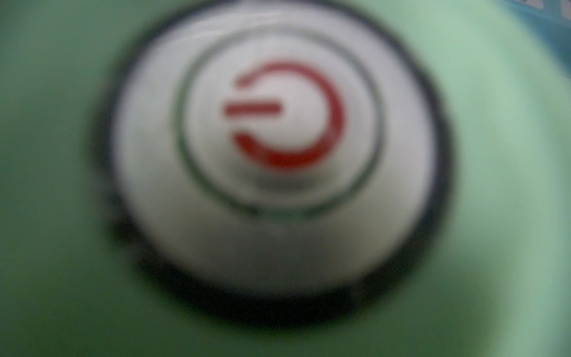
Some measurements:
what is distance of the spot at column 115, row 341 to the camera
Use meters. The spot at column 115, row 341 sits about 0.085m away.
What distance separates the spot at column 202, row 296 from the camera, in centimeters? That's 10.4cm.
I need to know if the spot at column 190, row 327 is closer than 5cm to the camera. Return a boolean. false
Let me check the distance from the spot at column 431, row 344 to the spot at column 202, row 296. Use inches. 4.0in
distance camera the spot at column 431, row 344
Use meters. It's 0.069m away.
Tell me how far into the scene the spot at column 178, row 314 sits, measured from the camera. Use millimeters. About 78mm.
